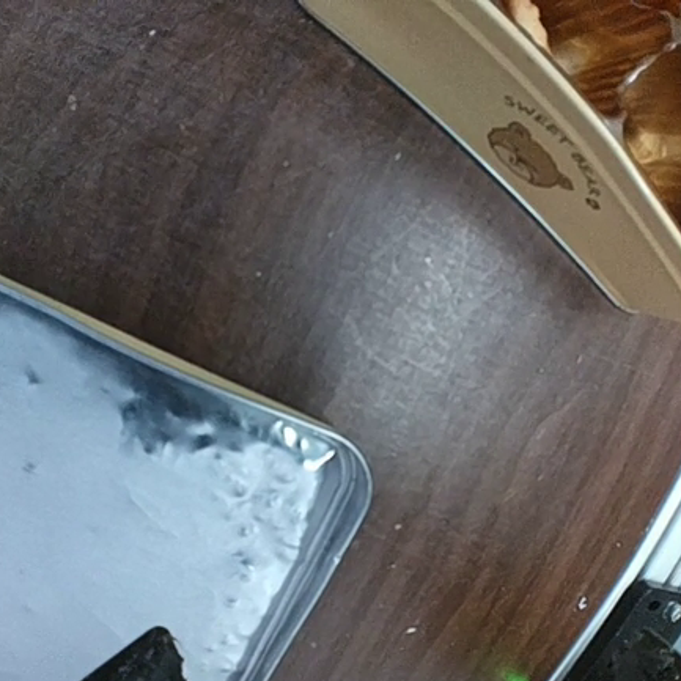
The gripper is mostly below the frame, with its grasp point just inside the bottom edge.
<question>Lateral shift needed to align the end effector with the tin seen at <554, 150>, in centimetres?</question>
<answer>right by 3.8</answer>
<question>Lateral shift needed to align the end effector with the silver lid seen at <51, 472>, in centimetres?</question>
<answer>left by 10.4</answer>
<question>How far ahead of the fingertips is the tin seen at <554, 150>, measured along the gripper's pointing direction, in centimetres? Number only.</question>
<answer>7.1</answer>
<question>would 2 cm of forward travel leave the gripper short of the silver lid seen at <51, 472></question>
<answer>Yes.</answer>
